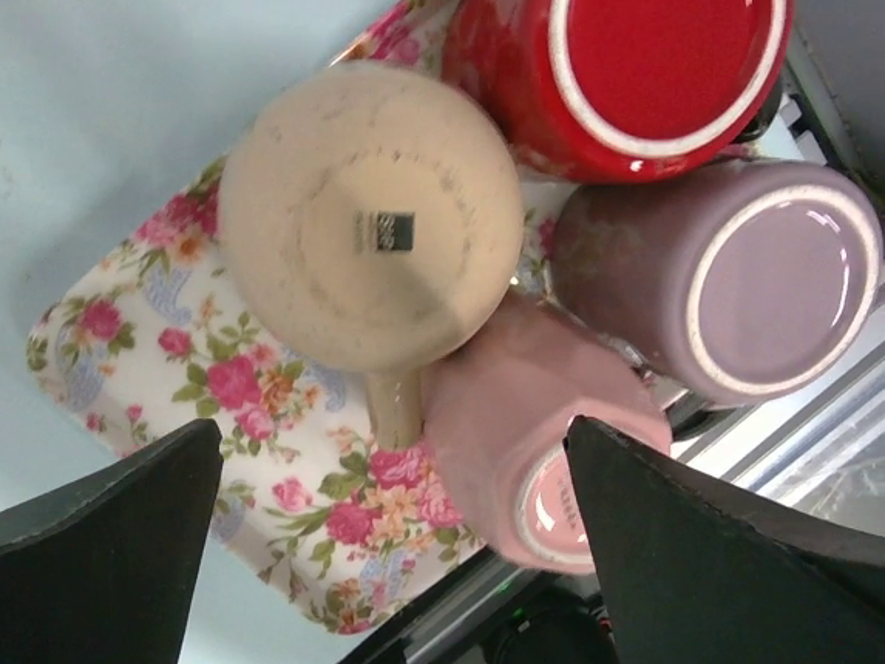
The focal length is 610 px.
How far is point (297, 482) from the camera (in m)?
0.286
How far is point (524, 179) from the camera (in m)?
0.251
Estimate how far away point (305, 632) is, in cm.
32.0
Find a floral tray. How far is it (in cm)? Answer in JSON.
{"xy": [152, 346], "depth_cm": 25.5}
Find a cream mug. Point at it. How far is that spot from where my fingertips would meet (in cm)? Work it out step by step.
Where the fingertips would meet: at (392, 430), depth ≈ 14.9 cm
Cream mug: at (371, 210), depth ≈ 16.3 cm
Ahead = object depth - fingertip depth = 16.3 - 14.9 = 1.4 cm
Right of the fingertips ≈ -0.6 cm
Down from the fingertips ≈ -5.8 cm
Total distance = √(ahead² + right² + down²) = √(1.4² + (-0.6)² + (-5.8)²) = 6.0 cm
